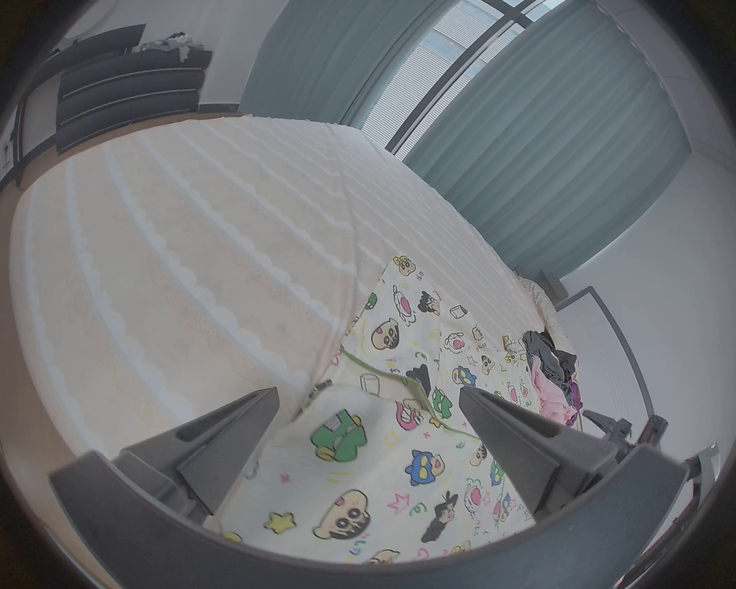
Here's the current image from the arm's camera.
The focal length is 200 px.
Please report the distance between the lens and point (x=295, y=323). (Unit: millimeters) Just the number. 189
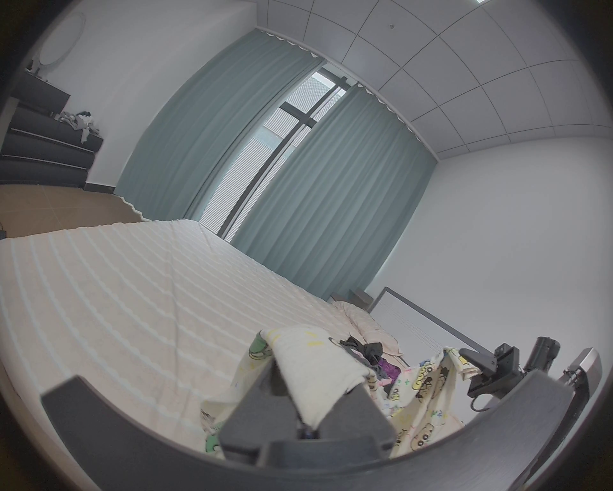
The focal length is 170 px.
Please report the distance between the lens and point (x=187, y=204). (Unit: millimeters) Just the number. 1451
